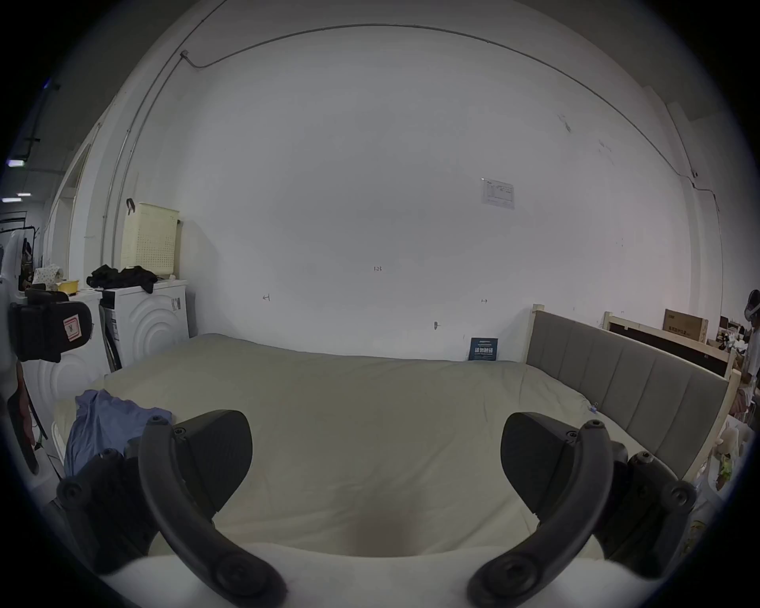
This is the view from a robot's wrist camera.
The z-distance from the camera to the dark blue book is 47.9 inches.
